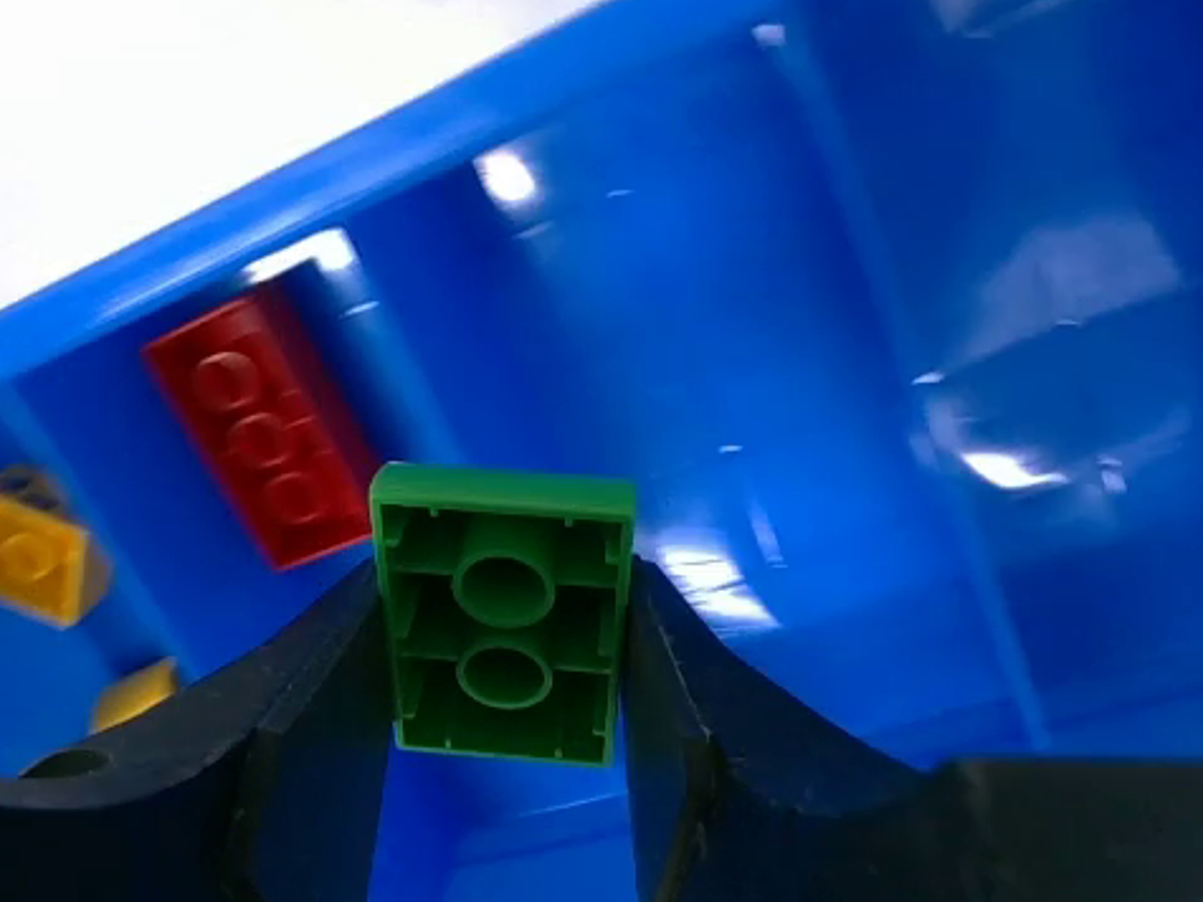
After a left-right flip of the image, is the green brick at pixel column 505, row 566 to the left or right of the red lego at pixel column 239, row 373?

Left

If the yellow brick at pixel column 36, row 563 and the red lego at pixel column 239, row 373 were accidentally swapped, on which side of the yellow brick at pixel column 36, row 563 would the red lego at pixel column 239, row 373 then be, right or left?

Left

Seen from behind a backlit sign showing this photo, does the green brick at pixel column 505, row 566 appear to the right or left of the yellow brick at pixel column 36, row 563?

Left

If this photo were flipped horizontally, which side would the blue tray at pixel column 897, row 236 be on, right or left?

Left

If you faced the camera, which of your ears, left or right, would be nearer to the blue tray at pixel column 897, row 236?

Left

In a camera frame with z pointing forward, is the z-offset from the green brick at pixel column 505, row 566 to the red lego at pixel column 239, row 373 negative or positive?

Positive

